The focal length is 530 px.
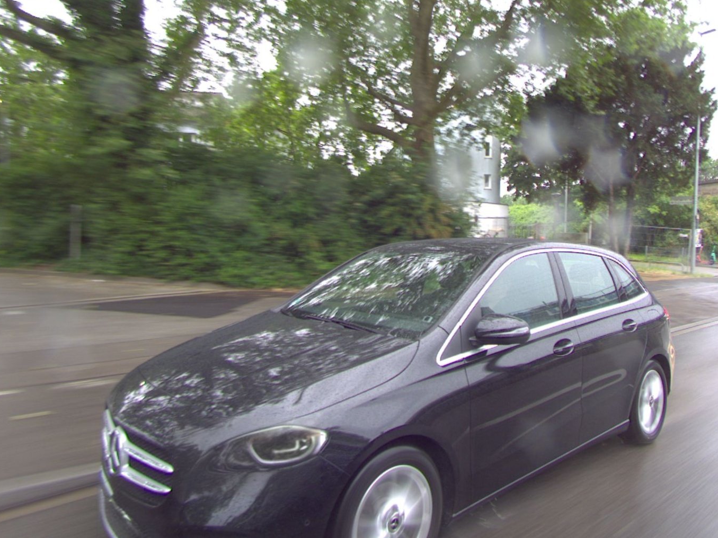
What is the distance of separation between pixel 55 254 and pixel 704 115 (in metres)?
25.2

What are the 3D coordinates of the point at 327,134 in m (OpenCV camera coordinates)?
(-1.54, -6.39, 25.77)

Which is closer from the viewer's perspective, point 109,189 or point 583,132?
point 109,189

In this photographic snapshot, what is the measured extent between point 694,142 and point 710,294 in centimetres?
1199

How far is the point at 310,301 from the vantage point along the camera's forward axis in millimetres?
3835

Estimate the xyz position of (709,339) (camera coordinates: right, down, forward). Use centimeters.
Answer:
(563, 108, 829)

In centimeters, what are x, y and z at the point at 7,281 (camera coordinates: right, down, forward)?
(-840, 27, 1292)

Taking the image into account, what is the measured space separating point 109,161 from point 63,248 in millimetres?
3584

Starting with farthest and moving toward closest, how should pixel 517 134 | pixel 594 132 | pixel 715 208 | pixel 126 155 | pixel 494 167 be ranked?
pixel 494 167
pixel 715 208
pixel 517 134
pixel 594 132
pixel 126 155

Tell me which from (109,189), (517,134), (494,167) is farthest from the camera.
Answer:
(494,167)

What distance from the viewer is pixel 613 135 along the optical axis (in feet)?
70.8

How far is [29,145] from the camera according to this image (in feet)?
68.2

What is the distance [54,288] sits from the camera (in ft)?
39.6

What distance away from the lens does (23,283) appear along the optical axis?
12.7 metres

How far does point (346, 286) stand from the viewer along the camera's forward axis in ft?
13.0

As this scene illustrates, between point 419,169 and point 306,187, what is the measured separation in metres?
3.69

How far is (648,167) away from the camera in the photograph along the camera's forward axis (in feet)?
78.6

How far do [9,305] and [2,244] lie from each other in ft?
21.2

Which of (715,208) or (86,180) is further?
(715,208)

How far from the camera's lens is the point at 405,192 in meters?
17.1

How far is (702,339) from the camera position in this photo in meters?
8.19

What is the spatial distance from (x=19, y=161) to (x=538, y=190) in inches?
1789

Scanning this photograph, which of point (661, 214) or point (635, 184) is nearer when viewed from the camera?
point (635, 184)
